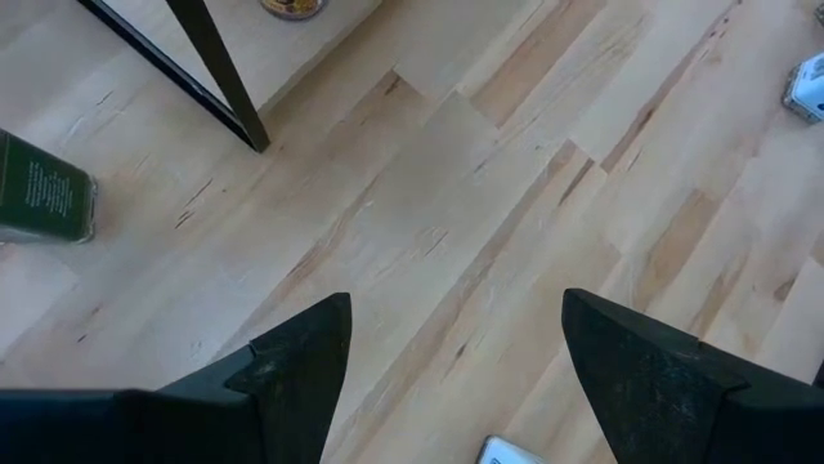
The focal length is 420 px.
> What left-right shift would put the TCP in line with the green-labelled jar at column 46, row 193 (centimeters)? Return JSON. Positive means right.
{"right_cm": -19.4}
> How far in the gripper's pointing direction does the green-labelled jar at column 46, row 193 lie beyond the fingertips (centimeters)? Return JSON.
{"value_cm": 10.3}
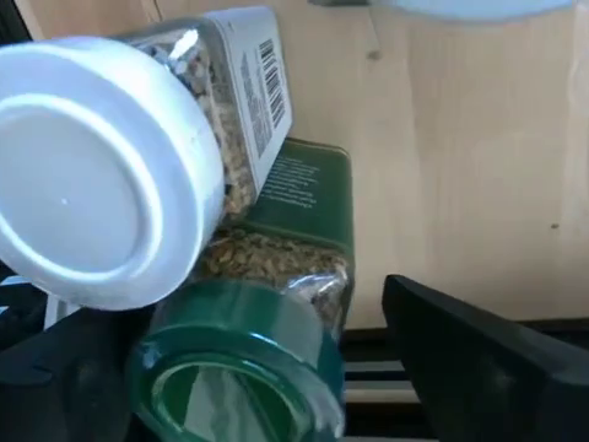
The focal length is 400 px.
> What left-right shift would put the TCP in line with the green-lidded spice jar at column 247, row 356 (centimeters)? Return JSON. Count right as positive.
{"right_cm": -0.8}
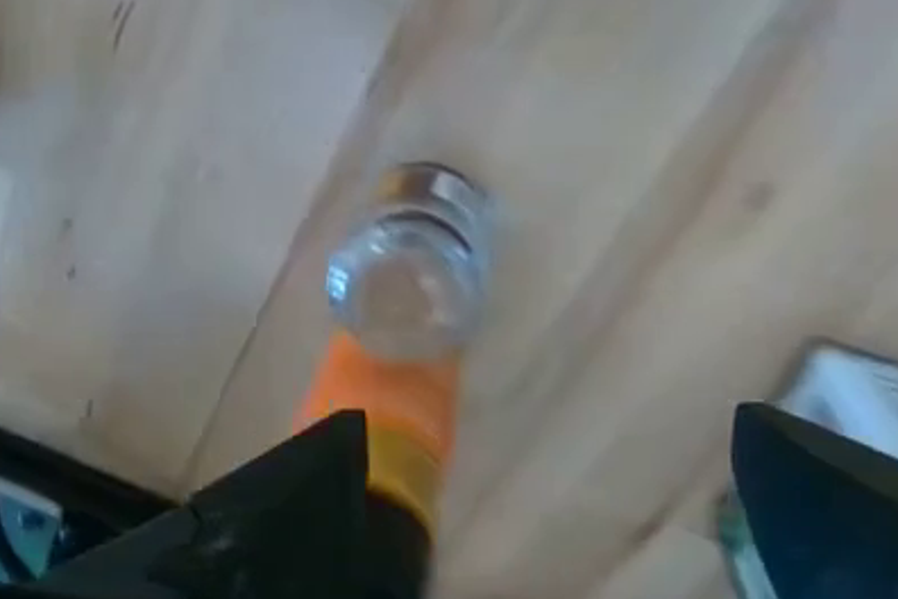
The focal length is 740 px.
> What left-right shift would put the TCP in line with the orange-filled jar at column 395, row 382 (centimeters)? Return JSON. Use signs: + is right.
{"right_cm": -3.3}
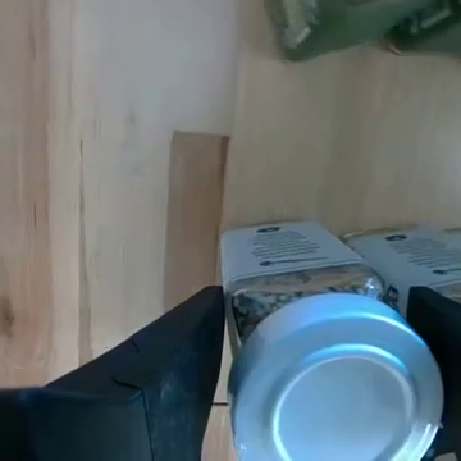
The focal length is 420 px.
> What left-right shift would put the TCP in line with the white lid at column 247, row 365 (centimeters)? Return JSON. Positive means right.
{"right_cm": -1.7}
